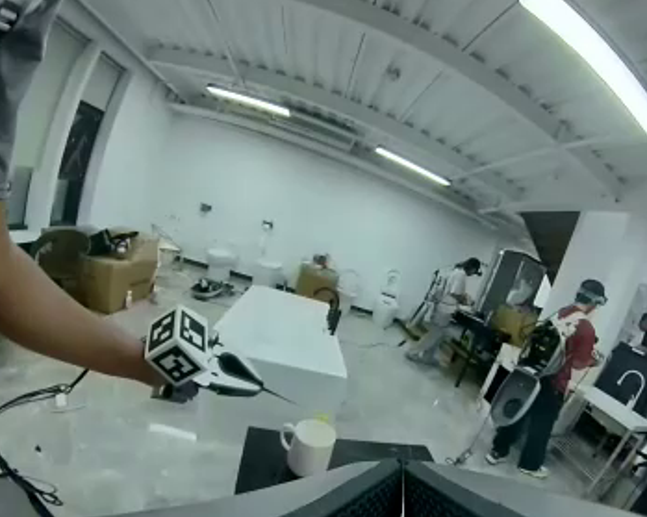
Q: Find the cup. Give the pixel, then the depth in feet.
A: (304, 447), 1.5ft
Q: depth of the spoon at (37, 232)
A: not found
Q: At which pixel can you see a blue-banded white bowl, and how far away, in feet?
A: not in this picture
